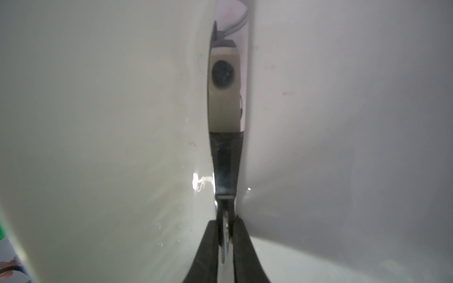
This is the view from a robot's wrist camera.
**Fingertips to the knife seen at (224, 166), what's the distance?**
Around 3.9cm, I'd say.

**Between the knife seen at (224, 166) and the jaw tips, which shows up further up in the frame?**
In the frame, the knife seen at (224, 166) appears further up.

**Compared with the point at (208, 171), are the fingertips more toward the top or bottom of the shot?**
The fingertips are closer to the bottom edge than the point at (208, 171).

